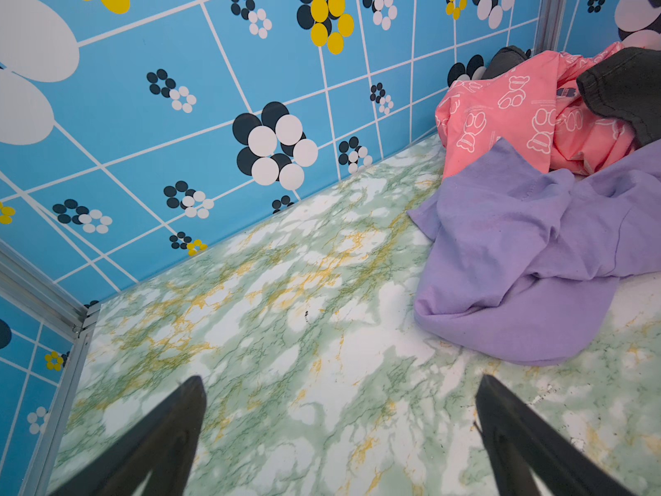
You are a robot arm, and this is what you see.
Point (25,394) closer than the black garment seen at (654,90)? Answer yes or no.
No
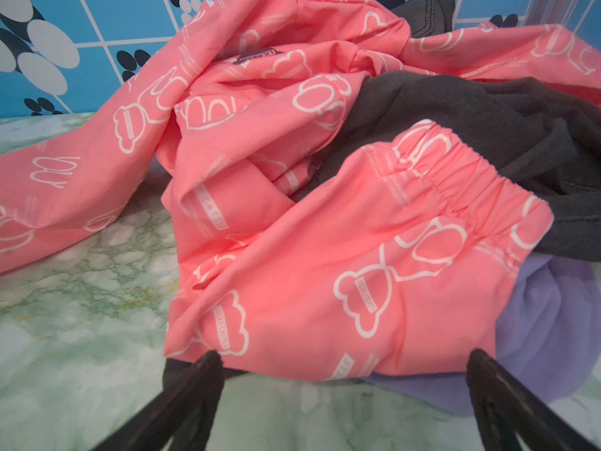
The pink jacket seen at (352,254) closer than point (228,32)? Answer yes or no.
Yes
